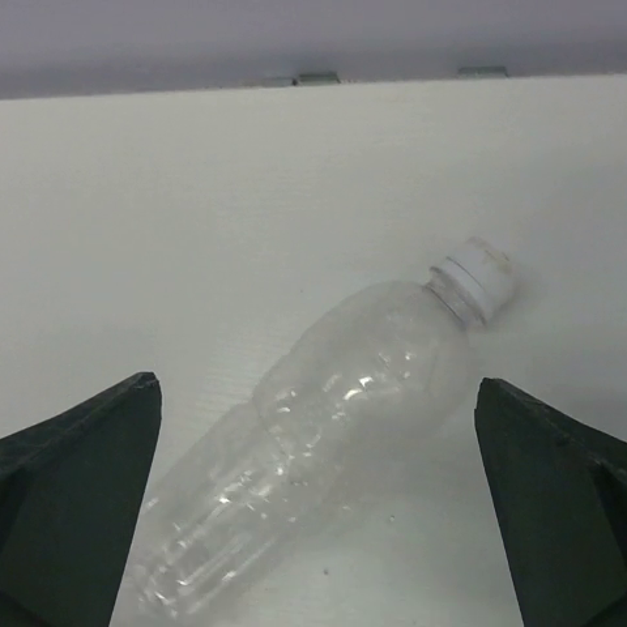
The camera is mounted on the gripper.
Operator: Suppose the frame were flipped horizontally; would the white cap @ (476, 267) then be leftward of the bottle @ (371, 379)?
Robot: Yes
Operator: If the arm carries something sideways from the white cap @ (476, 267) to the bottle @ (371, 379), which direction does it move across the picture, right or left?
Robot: Left
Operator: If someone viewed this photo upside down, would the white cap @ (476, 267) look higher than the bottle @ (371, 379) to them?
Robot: No
